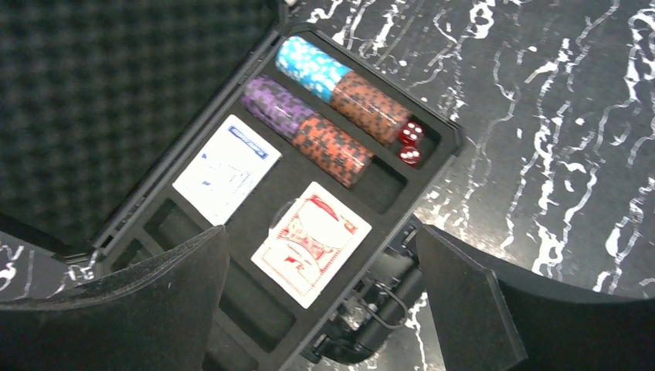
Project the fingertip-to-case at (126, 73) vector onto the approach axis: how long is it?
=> About 20.2 centimeters.
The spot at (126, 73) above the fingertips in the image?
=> Yes.
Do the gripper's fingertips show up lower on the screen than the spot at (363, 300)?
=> No.
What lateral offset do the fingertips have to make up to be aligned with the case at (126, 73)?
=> 18.3 centimeters to the left.
